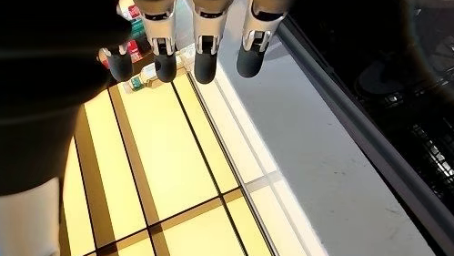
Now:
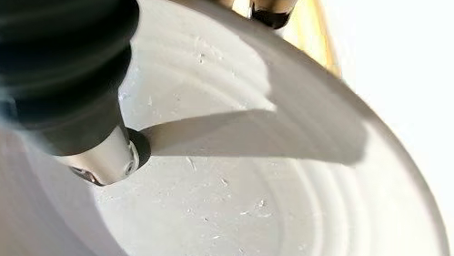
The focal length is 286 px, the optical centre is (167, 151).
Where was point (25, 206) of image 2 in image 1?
out of view
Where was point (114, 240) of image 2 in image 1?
out of view
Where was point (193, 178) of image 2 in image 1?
out of view
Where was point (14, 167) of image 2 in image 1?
out of view
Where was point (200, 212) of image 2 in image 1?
out of view
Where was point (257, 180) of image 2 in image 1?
out of view
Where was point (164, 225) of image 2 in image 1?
out of view
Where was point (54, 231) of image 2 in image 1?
out of view
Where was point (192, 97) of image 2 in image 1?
out of view
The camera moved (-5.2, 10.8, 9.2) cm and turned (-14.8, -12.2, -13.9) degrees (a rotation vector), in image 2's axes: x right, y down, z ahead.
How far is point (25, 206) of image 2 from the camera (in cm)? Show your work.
Match in image 1: out of view, so can't triangulate
Estimated depth ≈ 18.1 cm
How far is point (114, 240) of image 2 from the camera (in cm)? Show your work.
Match in image 1: out of view, so can't triangulate
Estimated depth ≈ 18.8 cm
